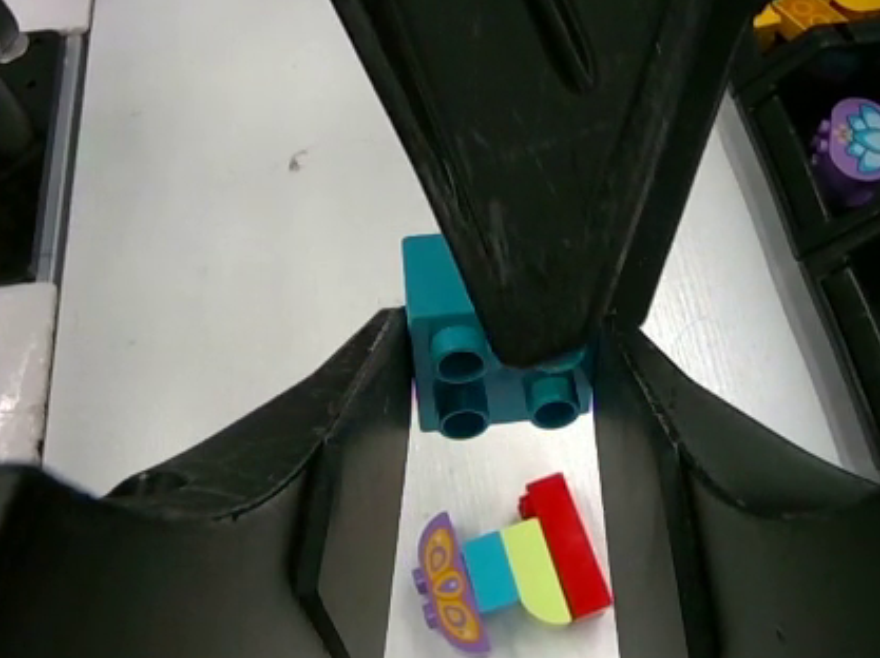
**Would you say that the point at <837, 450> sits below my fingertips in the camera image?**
Yes.

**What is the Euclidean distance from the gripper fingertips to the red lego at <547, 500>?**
10.7 inches in a straight line.

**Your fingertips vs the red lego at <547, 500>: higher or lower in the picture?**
The fingertips are higher in the picture.

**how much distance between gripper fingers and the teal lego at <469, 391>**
Estimated at 0.6 inches.

